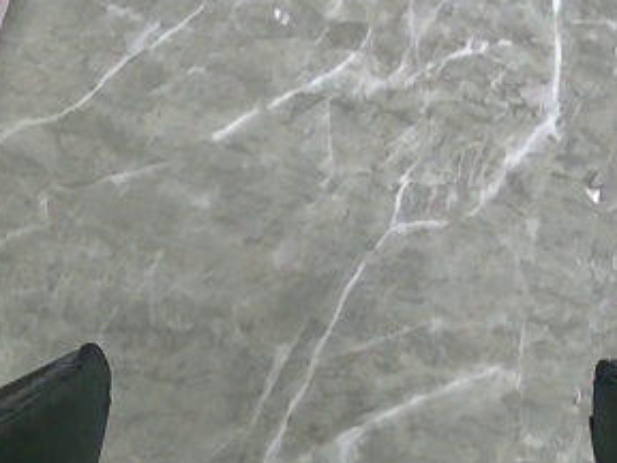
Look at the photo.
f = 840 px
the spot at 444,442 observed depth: 34.0 cm.
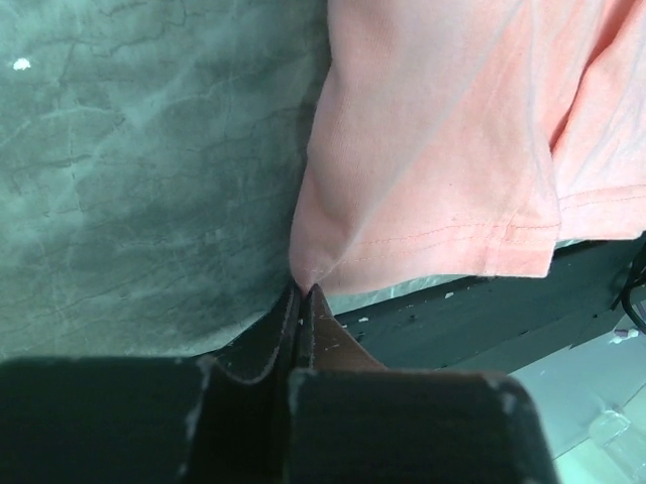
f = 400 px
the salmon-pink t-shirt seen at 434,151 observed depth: 13.8 cm.
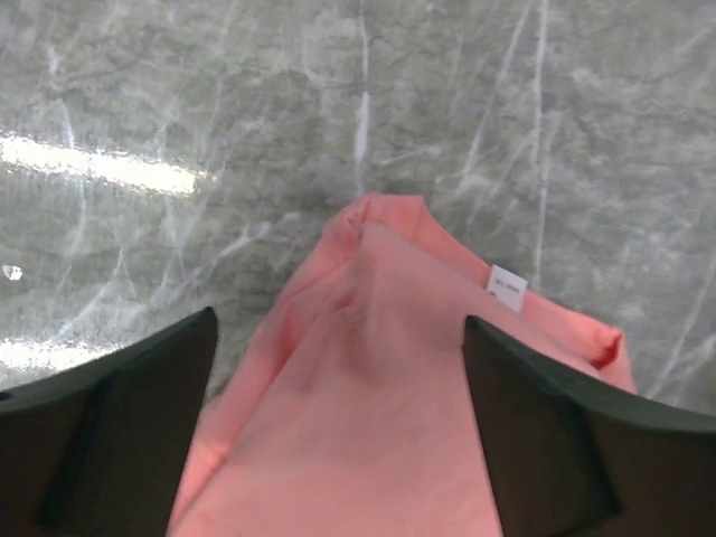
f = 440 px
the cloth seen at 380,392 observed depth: 19.0 cm.
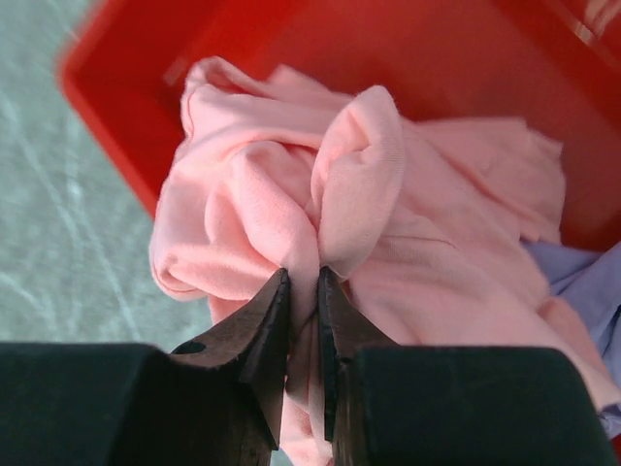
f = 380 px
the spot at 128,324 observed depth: 37.2 cm.
